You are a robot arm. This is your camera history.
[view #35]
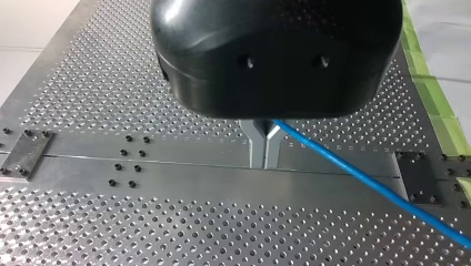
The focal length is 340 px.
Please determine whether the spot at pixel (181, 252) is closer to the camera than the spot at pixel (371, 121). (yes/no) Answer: yes
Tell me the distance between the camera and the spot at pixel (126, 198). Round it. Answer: The depth is 50 centimeters.
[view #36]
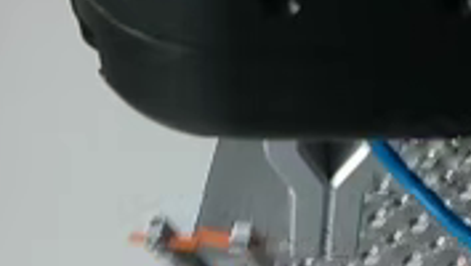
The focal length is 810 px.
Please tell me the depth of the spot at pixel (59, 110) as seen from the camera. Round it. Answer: Estimated at 50 centimeters.
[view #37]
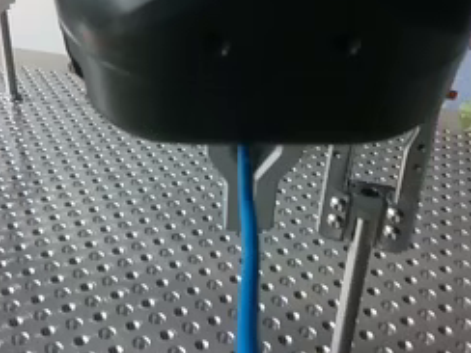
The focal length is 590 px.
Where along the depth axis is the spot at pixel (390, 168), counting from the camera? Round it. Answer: 51 centimeters from the camera.
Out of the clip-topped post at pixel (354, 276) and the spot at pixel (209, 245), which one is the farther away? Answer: The spot at pixel (209, 245) is more distant.
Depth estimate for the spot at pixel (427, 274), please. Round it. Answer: It's 38 centimeters away.
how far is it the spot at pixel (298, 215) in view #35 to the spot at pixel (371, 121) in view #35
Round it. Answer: Best guess: 25 centimeters.
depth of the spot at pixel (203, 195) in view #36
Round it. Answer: 42 centimeters from the camera.
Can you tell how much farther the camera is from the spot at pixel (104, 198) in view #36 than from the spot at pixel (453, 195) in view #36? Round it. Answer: 7 centimeters more distance.
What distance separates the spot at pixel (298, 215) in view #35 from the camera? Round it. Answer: Its depth is about 49 centimeters.
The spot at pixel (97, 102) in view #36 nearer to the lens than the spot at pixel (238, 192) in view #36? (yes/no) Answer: no
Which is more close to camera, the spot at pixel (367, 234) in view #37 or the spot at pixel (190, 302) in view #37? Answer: The spot at pixel (367, 234) in view #37.
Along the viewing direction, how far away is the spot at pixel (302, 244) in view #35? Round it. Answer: 46 centimeters.
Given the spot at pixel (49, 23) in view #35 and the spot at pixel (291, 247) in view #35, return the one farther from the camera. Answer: The spot at pixel (49, 23) in view #35 is the farther one.
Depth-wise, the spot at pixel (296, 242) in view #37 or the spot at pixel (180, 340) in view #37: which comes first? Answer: That's the spot at pixel (180, 340) in view #37.
